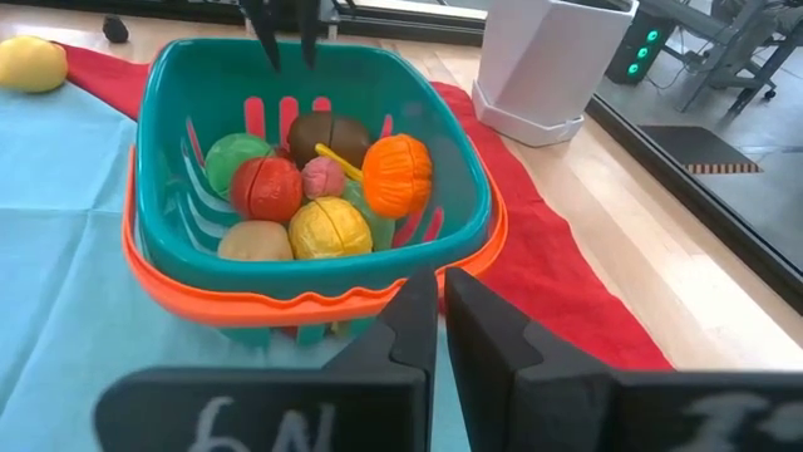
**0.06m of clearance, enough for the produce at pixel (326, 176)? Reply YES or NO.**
YES

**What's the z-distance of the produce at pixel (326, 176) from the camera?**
26.3cm

